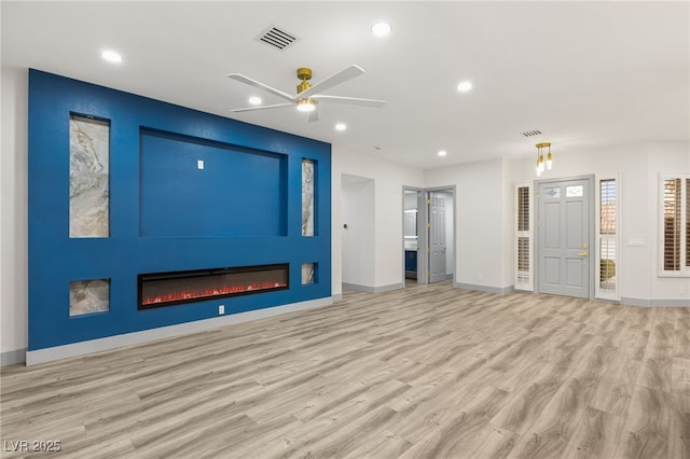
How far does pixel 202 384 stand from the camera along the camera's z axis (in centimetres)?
302

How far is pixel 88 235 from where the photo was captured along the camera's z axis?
12.7ft

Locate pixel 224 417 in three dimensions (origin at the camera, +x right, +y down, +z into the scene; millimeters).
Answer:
(-881, 1378, 2482)

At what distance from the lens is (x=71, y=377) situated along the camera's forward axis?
3.17m

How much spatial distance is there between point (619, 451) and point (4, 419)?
13.7 feet

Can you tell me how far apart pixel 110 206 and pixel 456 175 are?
22.7ft

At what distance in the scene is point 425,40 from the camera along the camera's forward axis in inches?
115

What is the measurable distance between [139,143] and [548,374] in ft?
17.3

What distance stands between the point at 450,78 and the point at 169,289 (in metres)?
4.30

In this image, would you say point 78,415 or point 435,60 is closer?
point 78,415

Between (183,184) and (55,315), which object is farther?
(183,184)

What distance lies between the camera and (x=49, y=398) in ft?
9.13

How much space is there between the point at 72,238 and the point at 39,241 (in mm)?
272

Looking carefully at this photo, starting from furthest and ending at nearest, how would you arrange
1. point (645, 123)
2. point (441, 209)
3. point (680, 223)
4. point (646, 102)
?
point (441, 209) > point (680, 223) > point (645, 123) > point (646, 102)

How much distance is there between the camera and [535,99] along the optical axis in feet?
13.8

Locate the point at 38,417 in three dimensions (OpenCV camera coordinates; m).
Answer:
(-2.25, 1.38, 2.49)

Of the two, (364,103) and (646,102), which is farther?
(646,102)

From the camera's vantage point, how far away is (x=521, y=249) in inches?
303

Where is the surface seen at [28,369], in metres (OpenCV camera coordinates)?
(-3.12, 1.38, 3.34)

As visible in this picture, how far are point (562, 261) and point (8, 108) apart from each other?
894 centimetres

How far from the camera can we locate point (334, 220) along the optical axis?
654 centimetres

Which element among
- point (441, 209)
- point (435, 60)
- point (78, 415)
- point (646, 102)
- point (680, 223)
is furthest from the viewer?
point (441, 209)

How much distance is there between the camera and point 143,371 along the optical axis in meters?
3.30
